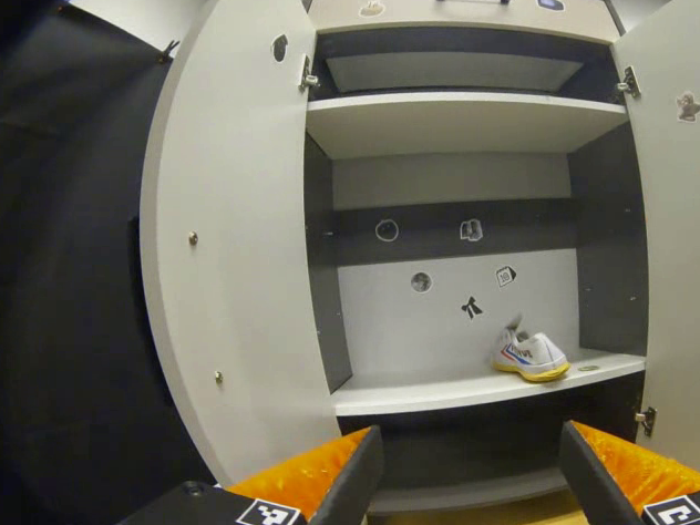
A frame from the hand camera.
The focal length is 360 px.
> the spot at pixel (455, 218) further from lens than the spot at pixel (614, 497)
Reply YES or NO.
YES
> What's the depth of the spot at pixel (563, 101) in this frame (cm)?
38.4 centimetres
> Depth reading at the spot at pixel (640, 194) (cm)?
37.1 centimetres
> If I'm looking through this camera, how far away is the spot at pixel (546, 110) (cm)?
40.9 centimetres
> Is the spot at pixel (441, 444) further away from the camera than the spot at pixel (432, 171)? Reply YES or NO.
NO
